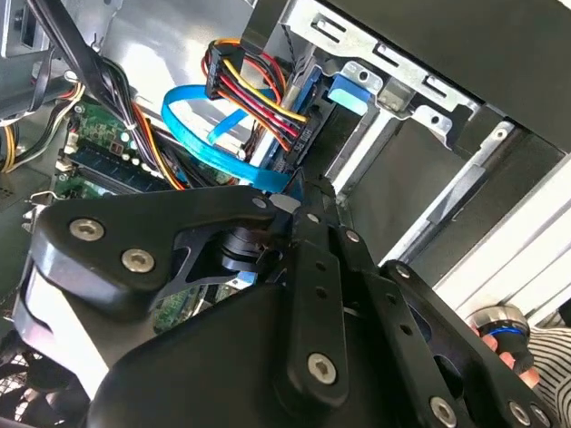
The distance from the camera to the surface at column 33, row 268 is seven centimetres.
Looking at the surface at column 538, row 102 and the surface at column 536, row 286, the one further back is the surface at column 536, row 286.
Of the surface at column 12, row 28 and the surface at column 277, row 305, the camera is closer to the surface at column 277, row 305.
The surface at column 460, row 194 has a depth from the camera of fifteen centimetres.
Along the camera's viewing axis, the surface at column 466, row 184 is fifteen centimetres out.
